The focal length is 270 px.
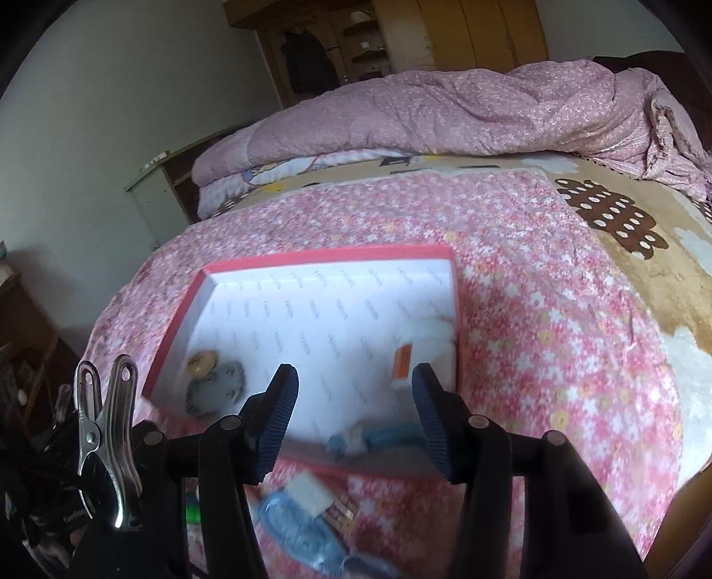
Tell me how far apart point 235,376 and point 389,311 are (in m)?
0.145

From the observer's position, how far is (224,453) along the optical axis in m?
0.062

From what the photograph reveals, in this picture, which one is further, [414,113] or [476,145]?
[414,113]

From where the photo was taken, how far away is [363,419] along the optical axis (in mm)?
176

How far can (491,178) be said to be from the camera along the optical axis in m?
0.390

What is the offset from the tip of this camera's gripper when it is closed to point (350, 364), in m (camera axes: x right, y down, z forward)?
(-0.006, 0.013, 0.075)

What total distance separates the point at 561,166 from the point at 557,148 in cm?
4.3

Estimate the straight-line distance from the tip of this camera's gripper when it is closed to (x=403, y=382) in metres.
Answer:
0.035

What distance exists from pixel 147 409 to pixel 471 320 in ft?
1.133

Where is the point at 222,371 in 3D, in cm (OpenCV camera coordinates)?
(-12.3, 6.6, 22.3)

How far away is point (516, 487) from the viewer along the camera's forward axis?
113mm

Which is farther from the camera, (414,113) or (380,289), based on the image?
(414,113)

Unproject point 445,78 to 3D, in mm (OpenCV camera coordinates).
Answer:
(226, -563, 500)

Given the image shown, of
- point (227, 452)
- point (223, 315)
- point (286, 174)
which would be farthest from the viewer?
point (286, 174)

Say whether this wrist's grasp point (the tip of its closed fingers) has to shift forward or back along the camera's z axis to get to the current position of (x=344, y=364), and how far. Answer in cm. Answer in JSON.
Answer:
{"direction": "forward", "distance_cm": 7.6}

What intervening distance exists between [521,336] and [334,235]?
24.7 centimetres

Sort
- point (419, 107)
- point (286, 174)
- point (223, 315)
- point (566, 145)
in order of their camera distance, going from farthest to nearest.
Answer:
point (286, 174) > point (419, 107) > point (566, 145) > point (223, 315)

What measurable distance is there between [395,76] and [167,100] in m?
1.748

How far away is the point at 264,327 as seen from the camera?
24.8 cm

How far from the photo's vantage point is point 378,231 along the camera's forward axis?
0.322 m

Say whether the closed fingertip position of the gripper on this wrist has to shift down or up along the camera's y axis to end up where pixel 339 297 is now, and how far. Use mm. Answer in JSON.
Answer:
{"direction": "up", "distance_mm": 39}

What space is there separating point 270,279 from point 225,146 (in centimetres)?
73.0

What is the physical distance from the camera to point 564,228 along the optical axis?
0.253m

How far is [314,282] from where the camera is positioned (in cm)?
26.6

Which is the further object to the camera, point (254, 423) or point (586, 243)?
point (586, 243)

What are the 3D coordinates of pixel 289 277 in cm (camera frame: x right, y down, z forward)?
(-6.9, -2.3, 27.6)

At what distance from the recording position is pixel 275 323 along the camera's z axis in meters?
0.248
